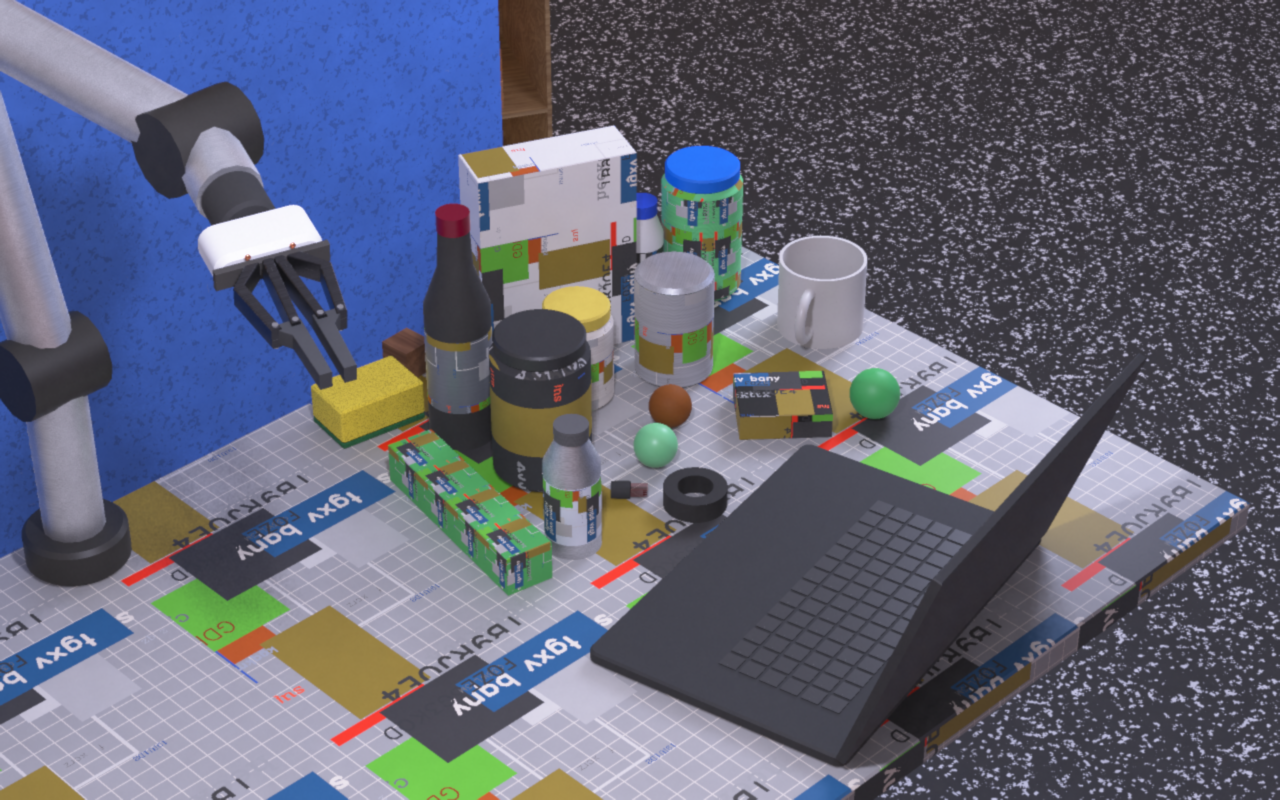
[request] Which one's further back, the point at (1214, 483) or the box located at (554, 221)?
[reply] The point at (1214, 483) sits farther back.
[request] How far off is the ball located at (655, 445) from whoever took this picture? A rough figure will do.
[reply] The ball located at (655, 445) sits about 2.3m away.
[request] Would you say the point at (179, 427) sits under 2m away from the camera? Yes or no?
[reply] no
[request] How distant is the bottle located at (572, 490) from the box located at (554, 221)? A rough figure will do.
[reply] 0.3m
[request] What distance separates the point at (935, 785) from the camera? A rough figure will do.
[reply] The depth is 3.2m.
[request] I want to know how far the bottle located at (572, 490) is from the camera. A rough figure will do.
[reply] Somewhere near 2.2m.
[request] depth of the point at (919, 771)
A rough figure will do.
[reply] Roughly 3.2m from the viewpoint.
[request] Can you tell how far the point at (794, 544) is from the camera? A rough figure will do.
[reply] Roughly 2.2m from the viewpoint.
